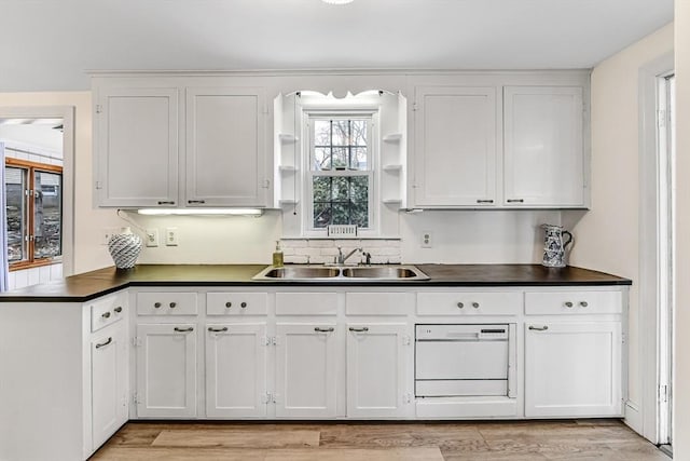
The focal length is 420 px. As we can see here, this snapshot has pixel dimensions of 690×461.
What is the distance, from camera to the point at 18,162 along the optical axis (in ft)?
16.0

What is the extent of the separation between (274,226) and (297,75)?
110cm

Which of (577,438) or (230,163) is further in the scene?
(230,163)

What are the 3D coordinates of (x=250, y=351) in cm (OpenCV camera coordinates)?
(-56, 72, 248)

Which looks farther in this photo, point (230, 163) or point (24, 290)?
point (230, 163)

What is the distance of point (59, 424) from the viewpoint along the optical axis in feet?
6.70

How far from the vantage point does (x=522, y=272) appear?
2.82 m

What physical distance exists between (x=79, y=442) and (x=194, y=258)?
143 centimetres

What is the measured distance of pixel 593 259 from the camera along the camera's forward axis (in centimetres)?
286

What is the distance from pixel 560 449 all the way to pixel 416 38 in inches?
94.6

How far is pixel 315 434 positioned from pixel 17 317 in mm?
1647

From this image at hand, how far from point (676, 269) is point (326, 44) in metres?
2.11

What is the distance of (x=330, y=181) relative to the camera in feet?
10.8

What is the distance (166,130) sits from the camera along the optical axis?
2.85 m

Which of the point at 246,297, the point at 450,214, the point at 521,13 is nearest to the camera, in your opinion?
the point at 521,13

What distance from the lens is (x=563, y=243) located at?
312 cm

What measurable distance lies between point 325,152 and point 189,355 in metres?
1.75

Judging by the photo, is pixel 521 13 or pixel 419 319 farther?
pixel 419 319

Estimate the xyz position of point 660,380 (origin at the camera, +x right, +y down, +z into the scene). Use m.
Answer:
(1.78, 0.85, 2.36)

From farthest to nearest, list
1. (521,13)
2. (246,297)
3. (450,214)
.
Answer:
(450,214)
(246,297)
(521,13)

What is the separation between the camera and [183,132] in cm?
285

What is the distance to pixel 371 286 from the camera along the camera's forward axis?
8.13ft

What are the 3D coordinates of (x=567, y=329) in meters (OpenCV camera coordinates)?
(1.33, 0.59, 2.50)
